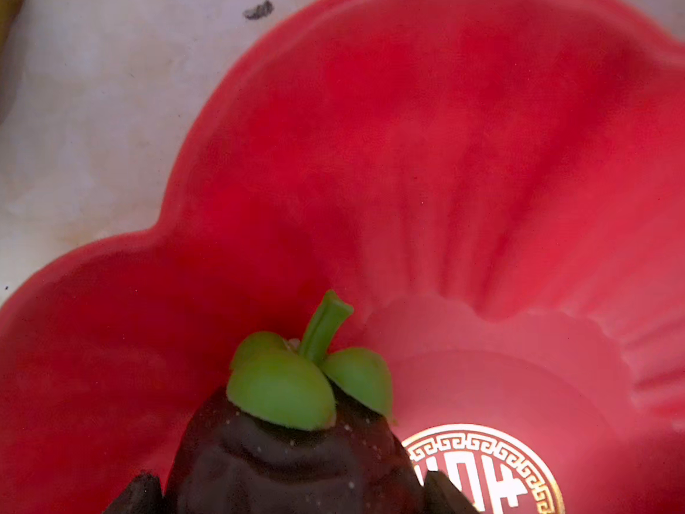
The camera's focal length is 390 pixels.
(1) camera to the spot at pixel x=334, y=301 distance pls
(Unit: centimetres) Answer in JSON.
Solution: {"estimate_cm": 9.3}
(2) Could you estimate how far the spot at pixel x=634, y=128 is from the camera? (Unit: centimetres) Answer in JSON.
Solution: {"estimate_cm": 7.9}
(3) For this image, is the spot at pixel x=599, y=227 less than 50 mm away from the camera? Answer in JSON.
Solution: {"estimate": false}
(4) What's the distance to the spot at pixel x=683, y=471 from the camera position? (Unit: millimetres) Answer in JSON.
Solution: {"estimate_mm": 127}
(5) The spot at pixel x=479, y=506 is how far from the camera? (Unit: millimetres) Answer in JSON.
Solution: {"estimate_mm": 128}
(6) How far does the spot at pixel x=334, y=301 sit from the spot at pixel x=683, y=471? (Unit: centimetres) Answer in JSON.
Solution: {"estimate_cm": 11.5}
